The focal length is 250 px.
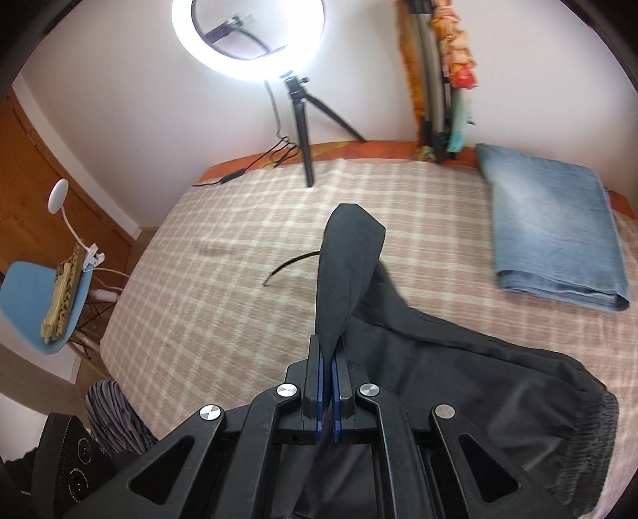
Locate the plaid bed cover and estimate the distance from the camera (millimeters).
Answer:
(239, 259), 370 millimeters

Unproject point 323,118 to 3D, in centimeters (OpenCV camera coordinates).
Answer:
(0.5, -32.7, 43.5)

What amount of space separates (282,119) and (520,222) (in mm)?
503

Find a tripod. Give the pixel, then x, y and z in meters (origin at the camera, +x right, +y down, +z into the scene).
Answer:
(303, 131), at (-0.031, -0.249, 0.372)

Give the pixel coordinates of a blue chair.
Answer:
(36, 292)

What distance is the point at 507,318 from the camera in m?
0.207

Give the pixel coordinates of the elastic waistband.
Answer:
[590,447]

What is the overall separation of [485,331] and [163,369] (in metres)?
0.444

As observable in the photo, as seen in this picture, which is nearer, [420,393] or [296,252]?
[420,393]

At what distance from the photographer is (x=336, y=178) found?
0.396 m

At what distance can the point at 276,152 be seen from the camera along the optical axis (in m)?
0.525

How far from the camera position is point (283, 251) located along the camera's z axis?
13.73 inches

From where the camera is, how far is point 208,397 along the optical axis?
10.32 inches

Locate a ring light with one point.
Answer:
(247, 40)

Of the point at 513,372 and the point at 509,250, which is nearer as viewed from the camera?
the point at 513,372

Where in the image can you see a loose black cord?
[296,258]

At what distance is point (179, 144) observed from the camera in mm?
614

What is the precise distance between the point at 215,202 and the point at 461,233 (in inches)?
19.36

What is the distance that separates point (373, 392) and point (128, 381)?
19.01 inches

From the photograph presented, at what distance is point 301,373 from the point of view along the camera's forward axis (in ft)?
0.291

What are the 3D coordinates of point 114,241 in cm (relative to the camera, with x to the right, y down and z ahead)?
(-143.6, -23.2, 122.8)

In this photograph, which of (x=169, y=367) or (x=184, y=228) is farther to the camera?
(x=184, y=228)

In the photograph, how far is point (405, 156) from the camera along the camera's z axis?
39.1 centimetres
